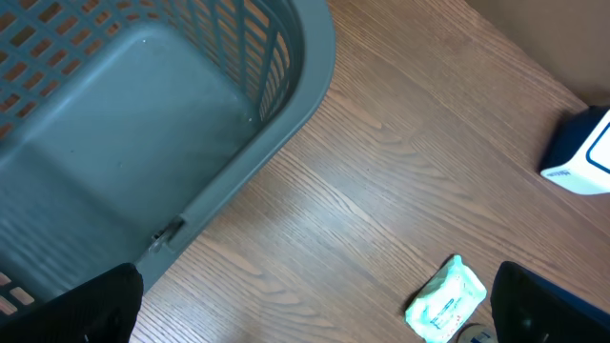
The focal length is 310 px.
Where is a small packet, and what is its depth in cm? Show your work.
Pixel: (450, 296)
Edges: (427, 284), (466, 319)
Size in the image = √((466 - 427)² + (319 - 284)²) = 52 px
True size ≈ 7.3 cm
Depth = focal length · true size / size in the image = 310 · 7.3 / 52 = 43.5 cm
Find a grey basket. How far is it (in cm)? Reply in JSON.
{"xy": [162, 90], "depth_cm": 43.9}
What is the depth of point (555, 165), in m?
0.47
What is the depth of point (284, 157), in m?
0.46
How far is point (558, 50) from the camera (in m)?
0.49
